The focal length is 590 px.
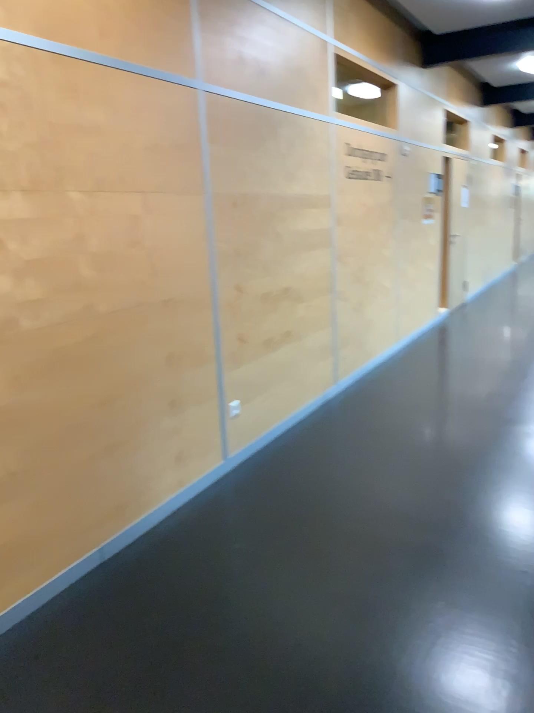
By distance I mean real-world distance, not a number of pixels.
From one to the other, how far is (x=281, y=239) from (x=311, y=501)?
1.78 metres

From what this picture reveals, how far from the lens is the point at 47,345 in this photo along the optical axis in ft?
7.45

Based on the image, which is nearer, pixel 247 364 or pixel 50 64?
pixel 50 64

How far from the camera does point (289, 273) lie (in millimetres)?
4086

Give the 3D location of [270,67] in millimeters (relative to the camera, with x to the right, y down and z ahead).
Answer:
(25, -1760, 3707)

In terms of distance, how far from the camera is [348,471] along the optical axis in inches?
131

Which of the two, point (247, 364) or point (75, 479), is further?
point (247, 364)

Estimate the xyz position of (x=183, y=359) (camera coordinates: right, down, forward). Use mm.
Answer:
(-426, 55, 3072)

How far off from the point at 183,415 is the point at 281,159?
6.09 feet

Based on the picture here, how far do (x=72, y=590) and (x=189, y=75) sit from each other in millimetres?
2420

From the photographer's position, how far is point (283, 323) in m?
4.07

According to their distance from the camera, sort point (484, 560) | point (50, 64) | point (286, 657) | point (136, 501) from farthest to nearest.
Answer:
point (136, 501)
point (484, 560)
point (50, 64)
point (286, 657)

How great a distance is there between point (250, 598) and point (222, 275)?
5.75 feet

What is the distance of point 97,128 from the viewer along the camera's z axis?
243cm

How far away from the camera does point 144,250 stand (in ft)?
8.96

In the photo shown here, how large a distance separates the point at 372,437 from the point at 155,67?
245 centimetres

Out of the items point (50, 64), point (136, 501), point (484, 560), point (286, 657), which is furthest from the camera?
point (136, 501)

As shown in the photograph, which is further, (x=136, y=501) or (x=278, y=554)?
(x=136, y=501)

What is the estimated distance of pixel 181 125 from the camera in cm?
291

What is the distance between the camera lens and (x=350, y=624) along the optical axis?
208cm

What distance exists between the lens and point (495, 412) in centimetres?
403

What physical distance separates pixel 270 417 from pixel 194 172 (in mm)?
1690

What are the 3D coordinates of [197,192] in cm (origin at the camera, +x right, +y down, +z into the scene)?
(-35, -81, 307)
